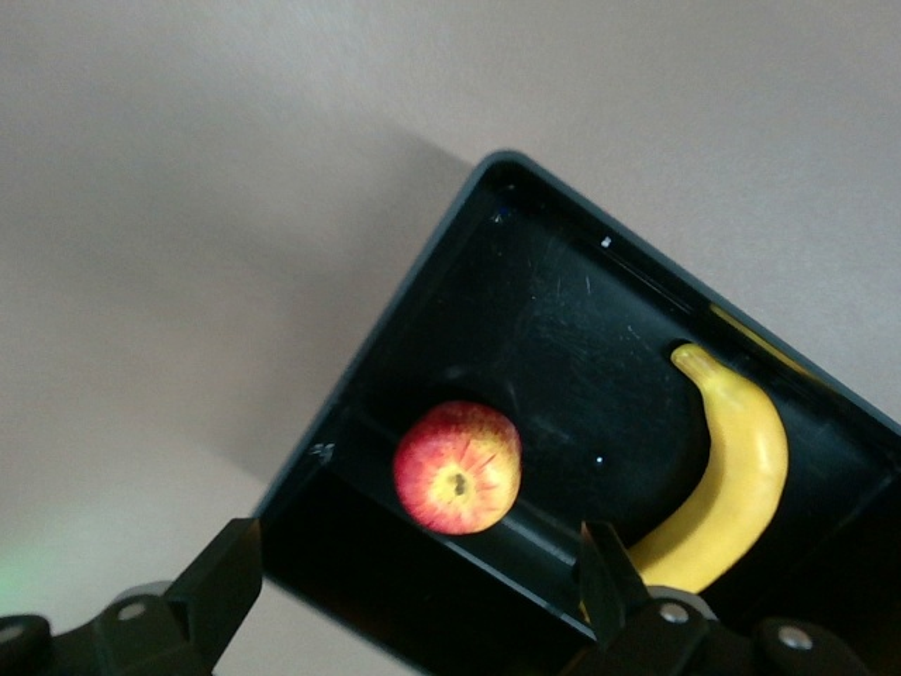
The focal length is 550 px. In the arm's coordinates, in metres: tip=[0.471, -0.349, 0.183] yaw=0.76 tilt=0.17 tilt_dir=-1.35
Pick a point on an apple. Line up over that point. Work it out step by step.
Apple: at (458, 458)
Where the gripper would land: (464, 373)
Error right in the image: about 0.001 m
Error up in the image: about -0.027 m
Image right, in the arm's axes = (cos(yaw), sin(yaw)) = (cos(0.76), sin(0.76)) = (0.725, 0.689)
Image up, in the arm's axes = (-sin(yaw), cos(yaw)) = (-0.689, 0.725)
Move = error right * image right + error up * image up = 0.001 * (0.725, 0.689) + (-0.027) * (-0.689, 0.725) = (0.019, -0.019) m
New position = tip + move = (0.471, -0.349) + (0.019, -0.019) = (0.490, -0.368) m
Distance to move = sqrt(0.019^2 + (-0.019)^2) = 0.027 m
Lined up before the move (within 0.02 m)? 0.027 >= 0.02, so no
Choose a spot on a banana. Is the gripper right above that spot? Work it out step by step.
Banana: at (708, 534)
Where the gripper would land: (464, 373)
Error right in the image: about 0.143 m
Error up in the image: about -0.085 m
Image right, in the arm's axes = (cos(yaw), sin(yaw)) = (cos(0.76), sin(0.76)) = (0.725, 0.689)
Image up, in the arm's axes = (-sin(yaw), cos(yaw)) = (-0.689, 0.725)
Move = error right * image right + error up * image up = 0.143 * (0.725, 0.689) + (-0.085) * (-0.689, 0.725) = (0.162, 0.037) m
New position = tip + move = (0.471, -0.349) + (0.162, 0.037) = (0.633, -0.312) m
Distance to move = sqrt(0.162^2 + 0.037^2) = 0.166 m
Lined up (within 0.02 m)? 0.166 >= 0.02, so no
